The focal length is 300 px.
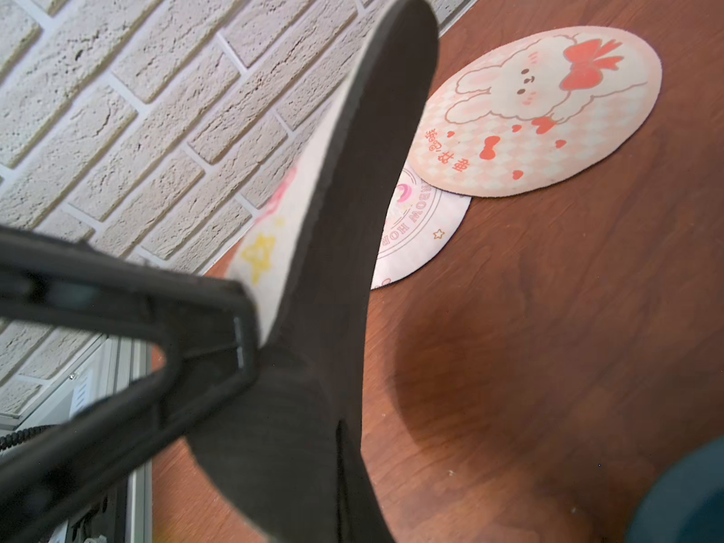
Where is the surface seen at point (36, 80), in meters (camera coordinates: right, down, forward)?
(-0.323, -0.177, 0.269)

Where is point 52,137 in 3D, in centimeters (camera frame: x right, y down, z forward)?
(-33.5, -13.5, 29.6)

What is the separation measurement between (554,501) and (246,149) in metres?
0.434

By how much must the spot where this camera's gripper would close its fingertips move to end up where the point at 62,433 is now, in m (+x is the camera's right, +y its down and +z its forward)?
(-0.032, -0.029, -0.058)

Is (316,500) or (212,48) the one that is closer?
(316,500)

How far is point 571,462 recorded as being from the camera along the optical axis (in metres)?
0.145

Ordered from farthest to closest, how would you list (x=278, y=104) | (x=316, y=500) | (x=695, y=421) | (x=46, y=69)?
(x=278, y=104)
(x=46, y=69)
(x=695, y=421)
(x=316, y=500)

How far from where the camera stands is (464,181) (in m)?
0.237

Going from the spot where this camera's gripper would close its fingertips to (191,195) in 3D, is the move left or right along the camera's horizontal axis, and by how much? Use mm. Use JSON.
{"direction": "left", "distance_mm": 227}

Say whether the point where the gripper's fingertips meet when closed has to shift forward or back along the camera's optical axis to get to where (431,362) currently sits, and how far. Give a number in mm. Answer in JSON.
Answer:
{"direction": "forward", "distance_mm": 97}

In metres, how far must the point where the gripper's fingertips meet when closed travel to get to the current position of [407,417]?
0.099

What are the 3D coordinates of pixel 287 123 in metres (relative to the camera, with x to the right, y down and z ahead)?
(-0.106, -0.192, 0.412)

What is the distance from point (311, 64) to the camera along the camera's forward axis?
0.390 meters

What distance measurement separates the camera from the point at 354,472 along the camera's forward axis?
0.072 meters

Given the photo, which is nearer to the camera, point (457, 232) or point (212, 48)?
point (457, 232)

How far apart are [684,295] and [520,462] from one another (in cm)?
10.4

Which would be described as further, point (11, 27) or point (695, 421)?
point (11, 27)

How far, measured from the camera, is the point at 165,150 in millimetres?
354

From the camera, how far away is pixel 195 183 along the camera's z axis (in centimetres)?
39.1

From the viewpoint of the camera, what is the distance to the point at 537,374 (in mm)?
165

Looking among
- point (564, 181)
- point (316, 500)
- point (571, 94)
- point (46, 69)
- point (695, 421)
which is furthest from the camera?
point (46, 69)

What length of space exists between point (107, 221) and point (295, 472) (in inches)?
17.56

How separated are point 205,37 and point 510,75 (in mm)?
316

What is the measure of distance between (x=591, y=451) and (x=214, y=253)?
0.464 m

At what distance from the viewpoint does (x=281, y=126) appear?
410mm

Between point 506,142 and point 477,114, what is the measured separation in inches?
1.73

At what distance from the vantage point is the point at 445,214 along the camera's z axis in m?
0.234
